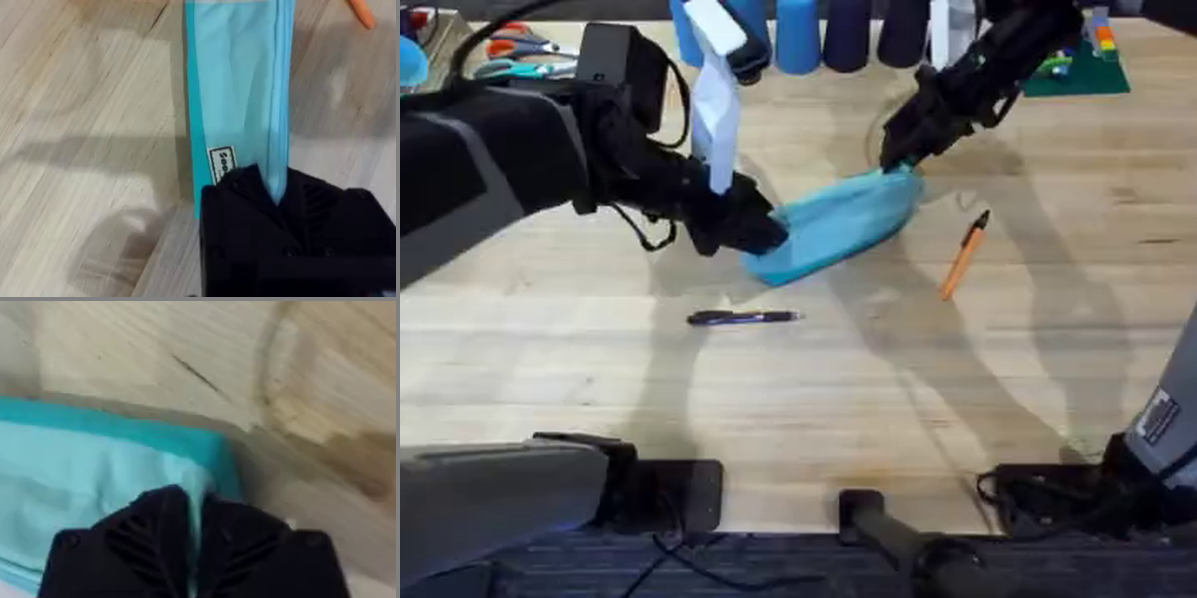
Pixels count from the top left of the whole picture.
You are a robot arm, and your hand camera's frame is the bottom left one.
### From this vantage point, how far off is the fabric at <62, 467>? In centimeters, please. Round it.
24 cm

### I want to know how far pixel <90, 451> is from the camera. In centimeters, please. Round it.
23 cm

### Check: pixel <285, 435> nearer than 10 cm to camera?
no

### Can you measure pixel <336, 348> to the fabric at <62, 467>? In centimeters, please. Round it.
14 cm

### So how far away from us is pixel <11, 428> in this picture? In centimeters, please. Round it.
26 cm

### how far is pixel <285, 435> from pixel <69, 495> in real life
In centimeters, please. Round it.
11 cm

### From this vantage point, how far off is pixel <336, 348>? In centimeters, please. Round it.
20 cm

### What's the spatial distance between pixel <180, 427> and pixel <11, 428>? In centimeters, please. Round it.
9 cm

